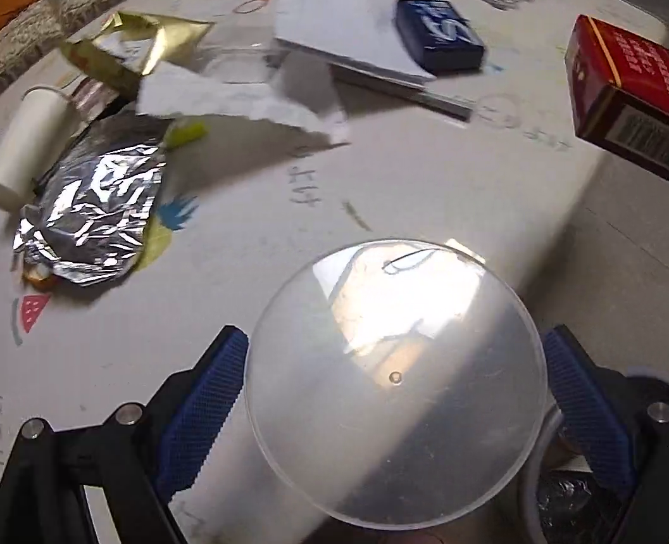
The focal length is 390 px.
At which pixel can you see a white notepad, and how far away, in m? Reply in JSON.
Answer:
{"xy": [342, 21], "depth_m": 0.253}

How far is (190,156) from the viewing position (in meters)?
0.240

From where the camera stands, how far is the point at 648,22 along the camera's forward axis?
28.3cm

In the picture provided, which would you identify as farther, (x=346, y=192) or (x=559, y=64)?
(x=559, y=64)

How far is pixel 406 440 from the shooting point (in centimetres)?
9.9

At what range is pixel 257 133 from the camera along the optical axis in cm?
24.2

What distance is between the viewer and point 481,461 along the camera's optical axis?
3.66 inches

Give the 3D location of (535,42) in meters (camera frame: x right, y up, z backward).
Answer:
(0.170, 0.199, -0.263)

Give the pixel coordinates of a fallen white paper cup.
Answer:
(23, 147)

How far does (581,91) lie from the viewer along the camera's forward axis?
0.340ft

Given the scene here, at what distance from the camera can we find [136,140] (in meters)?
0.222

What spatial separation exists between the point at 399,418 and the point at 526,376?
0.038m

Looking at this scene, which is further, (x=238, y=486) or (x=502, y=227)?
(x=502, y=227)

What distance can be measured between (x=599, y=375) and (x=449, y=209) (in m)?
0.133

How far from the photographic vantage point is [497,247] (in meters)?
0.182

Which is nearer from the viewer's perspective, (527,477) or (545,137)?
(545,137)

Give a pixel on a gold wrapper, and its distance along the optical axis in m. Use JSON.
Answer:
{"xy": [140, 40], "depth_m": 0.255}

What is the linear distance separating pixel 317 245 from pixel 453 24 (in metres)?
0.208

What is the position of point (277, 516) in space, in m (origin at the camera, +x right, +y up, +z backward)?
(-0.028, -0.103, -0.141)

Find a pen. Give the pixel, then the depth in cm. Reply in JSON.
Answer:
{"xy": [413, 90], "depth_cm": 23.3}

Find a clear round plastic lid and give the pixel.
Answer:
(394,382)

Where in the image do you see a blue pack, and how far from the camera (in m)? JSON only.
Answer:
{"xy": [438, 33], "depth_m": 0.240}

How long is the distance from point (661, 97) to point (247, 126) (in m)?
0.235
